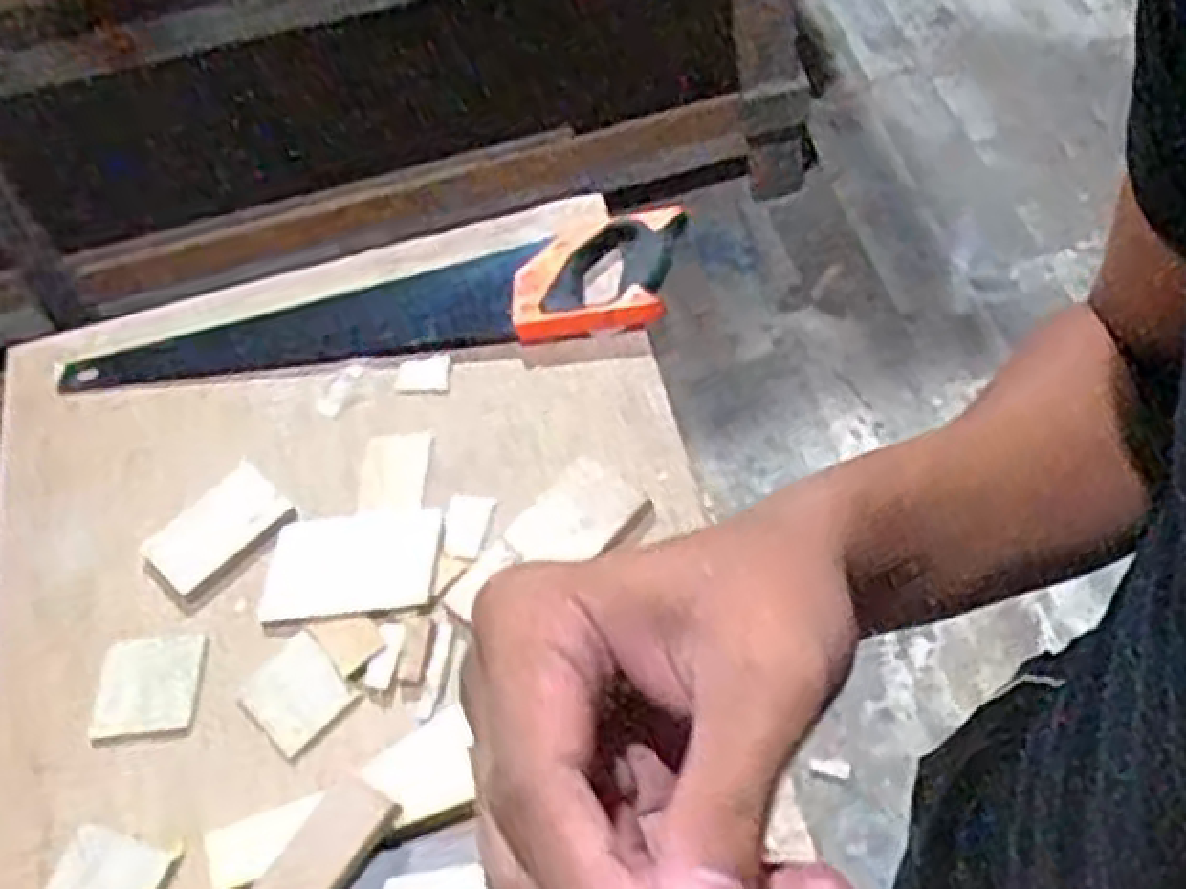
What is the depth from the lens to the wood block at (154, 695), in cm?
83.0
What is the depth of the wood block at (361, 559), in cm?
84.1
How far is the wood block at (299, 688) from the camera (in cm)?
81.7
